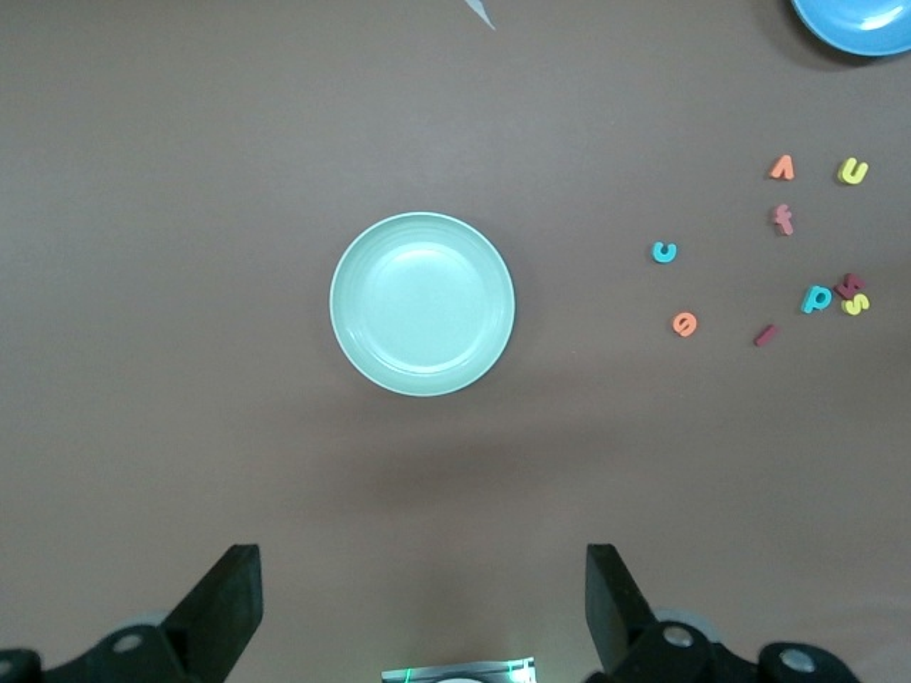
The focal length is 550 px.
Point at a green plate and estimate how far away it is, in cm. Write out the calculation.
Pixel: (422, 305)
Opposite edges: (329, 304), (515, 304)
Span in pixels = 515 - 329 = 186 px
Actual span ≈ 19.9 cm
Depth = focal length * actual span / span in pixels = 550 * 19.9 / 186 = 58.8 cm
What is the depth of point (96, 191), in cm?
59.2
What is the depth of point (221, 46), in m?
0.567
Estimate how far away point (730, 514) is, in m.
0.658
